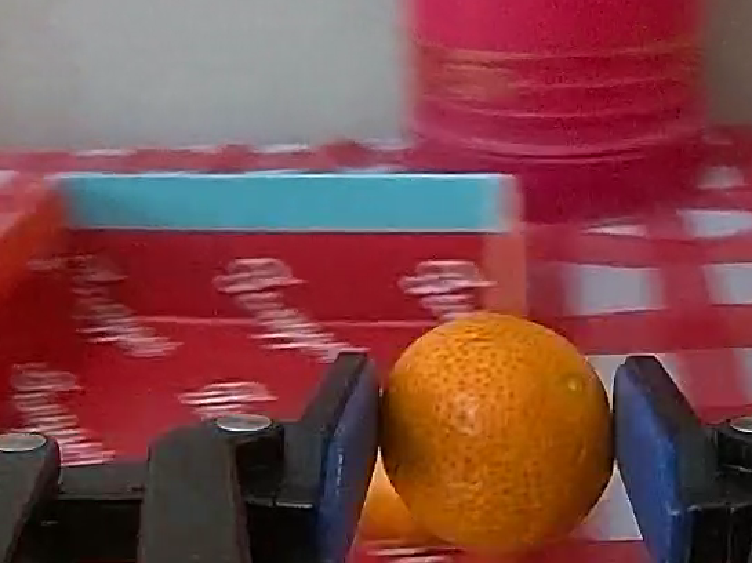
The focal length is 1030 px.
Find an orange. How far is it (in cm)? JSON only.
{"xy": [496, 432], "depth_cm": 12.8}
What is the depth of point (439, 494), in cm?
12.9
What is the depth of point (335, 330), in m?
0.357
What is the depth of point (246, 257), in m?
0.357
